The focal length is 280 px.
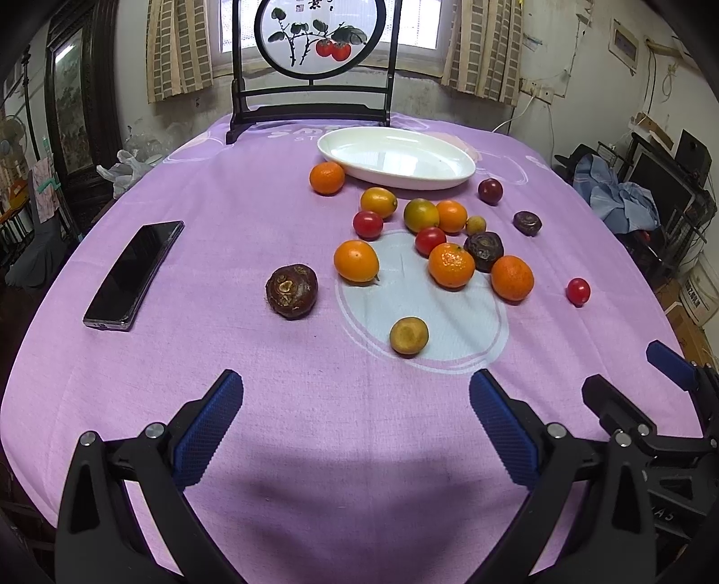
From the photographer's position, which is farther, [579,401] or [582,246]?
[582,246]

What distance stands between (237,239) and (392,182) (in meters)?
0.199

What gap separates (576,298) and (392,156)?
36.4cm

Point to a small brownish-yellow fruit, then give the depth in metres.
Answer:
[408, 336], 0.184 metres

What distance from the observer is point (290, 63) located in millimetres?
437

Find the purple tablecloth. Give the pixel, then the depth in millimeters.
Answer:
[224, 359], 184 millimeters

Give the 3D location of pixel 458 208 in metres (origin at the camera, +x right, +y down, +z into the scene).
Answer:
(0.117, -0.099, 0.287)

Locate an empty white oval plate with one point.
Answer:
[396,157]

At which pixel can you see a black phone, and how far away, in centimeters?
(134, 274), 22.2 centimeters

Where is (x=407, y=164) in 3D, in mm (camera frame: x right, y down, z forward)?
(86, -218, 416)

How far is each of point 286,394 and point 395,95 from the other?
1250 mm

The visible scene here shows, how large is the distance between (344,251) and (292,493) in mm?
184

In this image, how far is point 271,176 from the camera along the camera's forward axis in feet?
1.204

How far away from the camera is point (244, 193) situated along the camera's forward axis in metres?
0.334

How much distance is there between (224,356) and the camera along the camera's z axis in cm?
18.6

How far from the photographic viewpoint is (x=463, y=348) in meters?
0.201

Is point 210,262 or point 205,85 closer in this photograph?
point 210,262

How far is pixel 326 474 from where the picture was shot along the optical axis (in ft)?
0.457

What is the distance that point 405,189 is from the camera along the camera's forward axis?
1.181 ft

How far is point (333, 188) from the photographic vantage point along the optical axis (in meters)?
0.329

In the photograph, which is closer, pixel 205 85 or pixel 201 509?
pixel 201 509

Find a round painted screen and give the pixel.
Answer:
(314, 35)

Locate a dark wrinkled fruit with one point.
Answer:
[291,291]
